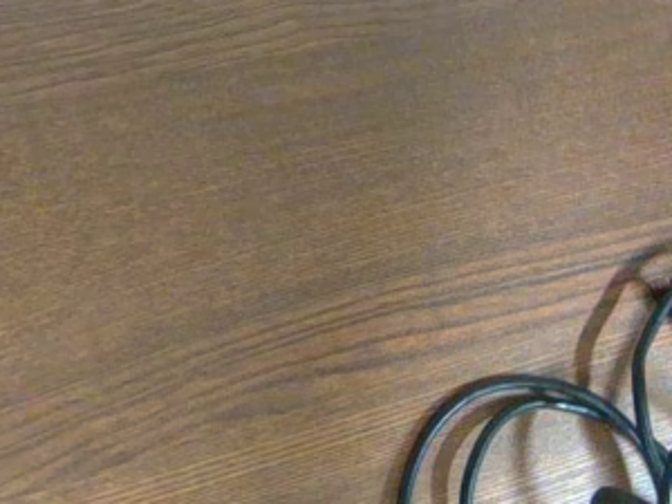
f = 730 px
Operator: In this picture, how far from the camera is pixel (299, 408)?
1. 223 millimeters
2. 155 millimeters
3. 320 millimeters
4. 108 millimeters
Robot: 3
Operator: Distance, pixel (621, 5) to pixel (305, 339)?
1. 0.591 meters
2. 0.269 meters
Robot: 2
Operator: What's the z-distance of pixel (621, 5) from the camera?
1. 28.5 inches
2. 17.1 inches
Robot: 2
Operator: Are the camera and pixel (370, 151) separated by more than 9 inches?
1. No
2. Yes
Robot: 2
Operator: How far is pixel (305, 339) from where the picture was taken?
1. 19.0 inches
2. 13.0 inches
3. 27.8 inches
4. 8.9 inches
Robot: 2
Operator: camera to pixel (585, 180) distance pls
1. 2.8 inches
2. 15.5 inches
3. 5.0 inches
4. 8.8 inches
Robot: 2
